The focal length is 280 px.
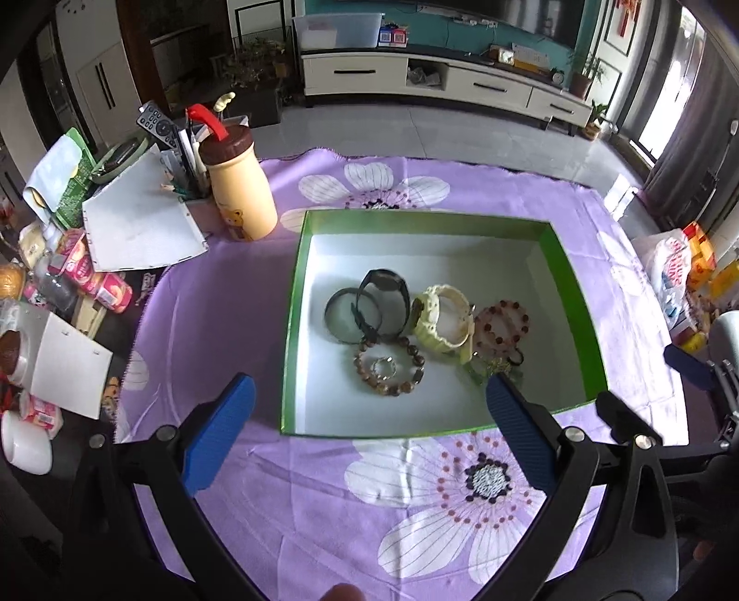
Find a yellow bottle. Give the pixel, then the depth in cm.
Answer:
[238,194], 28.0 cm

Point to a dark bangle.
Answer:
(340, 317)

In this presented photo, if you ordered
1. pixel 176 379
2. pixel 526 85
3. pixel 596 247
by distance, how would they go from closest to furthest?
1. pixel 176 379
2. pixel 596 247
3. pixel 526 85

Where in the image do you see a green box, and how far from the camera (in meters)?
[580, 296], 0.226 meters

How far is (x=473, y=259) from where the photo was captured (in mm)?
329

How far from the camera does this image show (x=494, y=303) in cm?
30.0

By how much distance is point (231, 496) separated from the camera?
189mm

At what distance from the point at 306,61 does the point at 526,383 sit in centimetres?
174.7

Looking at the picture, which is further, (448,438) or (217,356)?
(217,356)

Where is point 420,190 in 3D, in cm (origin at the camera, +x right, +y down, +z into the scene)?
(7.4, -14.8, 39.0)

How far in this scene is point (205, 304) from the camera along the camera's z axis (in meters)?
0.291

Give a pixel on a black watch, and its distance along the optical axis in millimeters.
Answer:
(384, 303), 298 millimeters

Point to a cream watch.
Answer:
[444, 324]

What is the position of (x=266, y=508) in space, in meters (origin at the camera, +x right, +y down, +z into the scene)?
(-0.093, 0.194, 0.188)

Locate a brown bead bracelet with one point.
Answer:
[390, 368]

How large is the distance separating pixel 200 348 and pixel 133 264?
0.120m

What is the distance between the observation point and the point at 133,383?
0.763 feet

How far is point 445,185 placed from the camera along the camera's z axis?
405 mm

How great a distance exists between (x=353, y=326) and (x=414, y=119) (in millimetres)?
1552

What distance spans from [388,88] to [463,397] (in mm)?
1731

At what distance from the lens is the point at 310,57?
1155 mm

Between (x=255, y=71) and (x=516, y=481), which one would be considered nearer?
(x=516, y=481)

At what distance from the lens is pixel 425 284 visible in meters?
0.311
